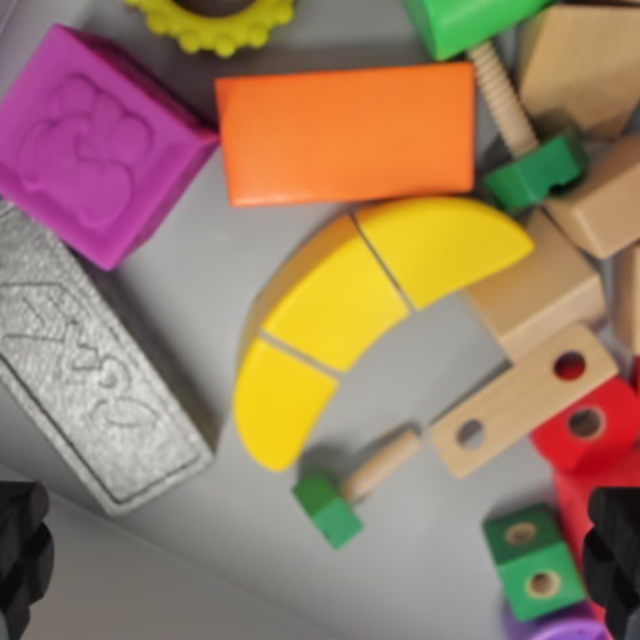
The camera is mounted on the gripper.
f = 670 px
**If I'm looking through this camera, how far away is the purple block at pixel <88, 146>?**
Measured from the camera, the purple block at pixel <88, 146> is 21cm away.

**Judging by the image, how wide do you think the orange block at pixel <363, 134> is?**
The breadth of the orange block at pixel <363, 134> is about 4cm.

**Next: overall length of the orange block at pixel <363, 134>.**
The actual length of the orange block at pixel <363, 134> is close to 9cm.

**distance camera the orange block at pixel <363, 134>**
The orange block at pixel <363, 134> lies at roughly 24cm from the camera.

